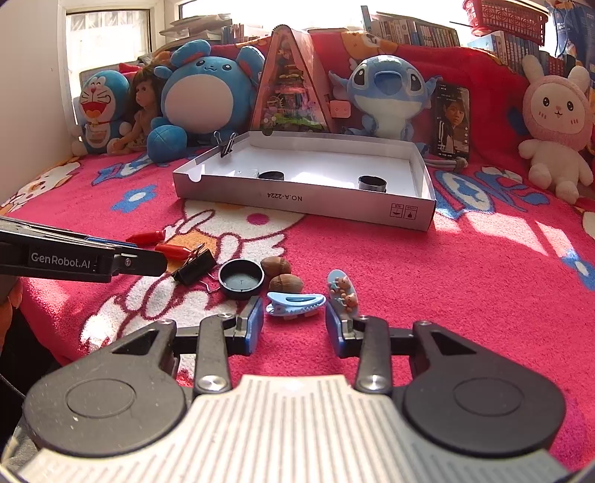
For this image, is the camera closer to point 317,272 or not, when compared with point 248,189?
yes
I need the actual distance from point 213,192 to point 309,363, not the on-screen one.
0.227 m
Distance of point 213,192 from camera < 0.2 m?
no
Tell me the distance between point 515,284 and point 317,272.
0.177 m
Tell me the depth offset from point 309,363 to point 151,219.
0.143 m
Estimate the true distance between point 151,219 and point 248,189.
0.120 m
